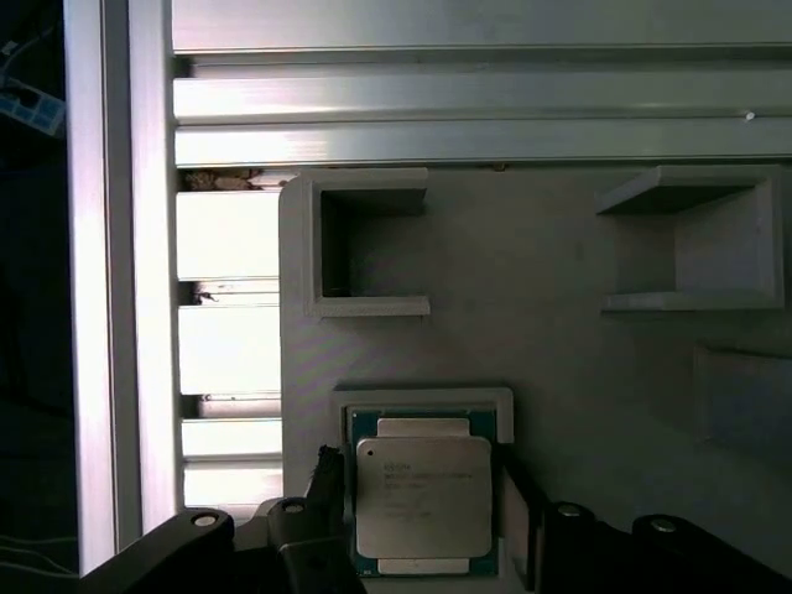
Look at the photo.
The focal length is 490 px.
In reality, the grey holder block at (x=697, y=229) is 1.8 in wide.
